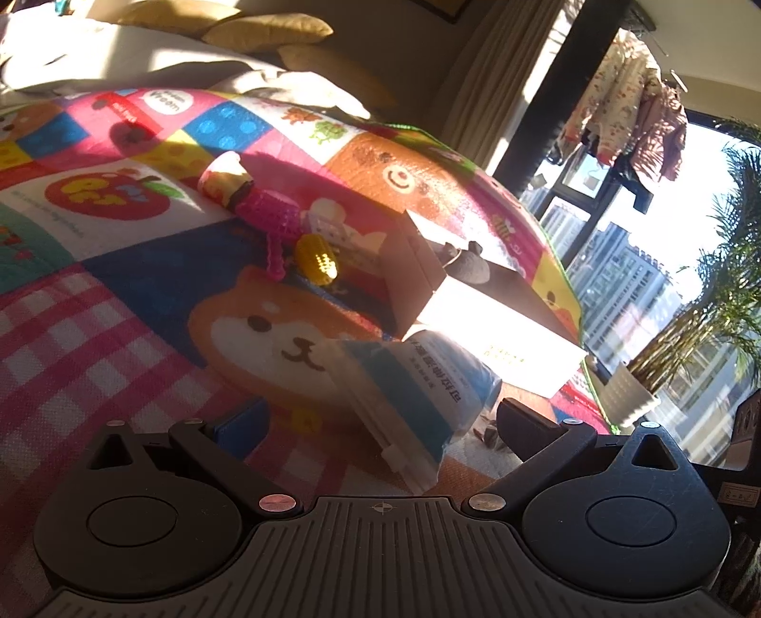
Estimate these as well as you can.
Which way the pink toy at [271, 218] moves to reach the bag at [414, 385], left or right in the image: right.
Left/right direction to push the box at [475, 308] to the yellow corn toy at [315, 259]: left.
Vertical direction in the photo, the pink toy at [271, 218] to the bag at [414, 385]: down.
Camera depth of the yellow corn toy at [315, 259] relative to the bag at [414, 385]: farther.
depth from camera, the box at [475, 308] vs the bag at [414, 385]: farther
